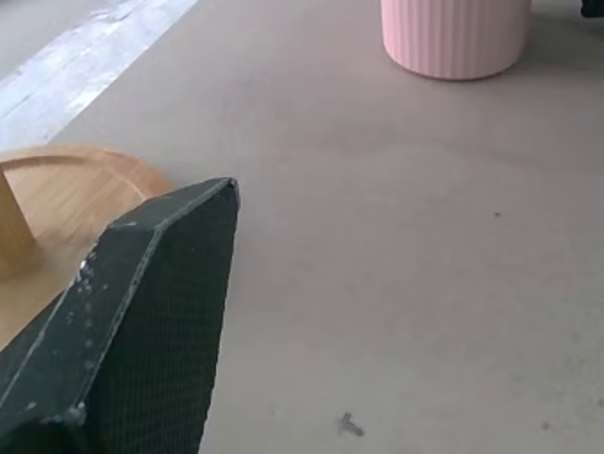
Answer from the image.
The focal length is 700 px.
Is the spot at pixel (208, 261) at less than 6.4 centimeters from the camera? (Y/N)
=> N
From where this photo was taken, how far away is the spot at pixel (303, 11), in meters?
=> It's 0.401 meters away.
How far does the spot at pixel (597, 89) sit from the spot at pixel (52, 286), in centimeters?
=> Straight line: 24.8 centimeters.
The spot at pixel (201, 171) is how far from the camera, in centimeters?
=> I'd say 30.0 centimeters.
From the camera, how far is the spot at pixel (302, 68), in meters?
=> Roughly 0.356 meters.
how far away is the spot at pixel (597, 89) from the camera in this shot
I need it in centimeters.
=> 31.9 centimeters from the camera.
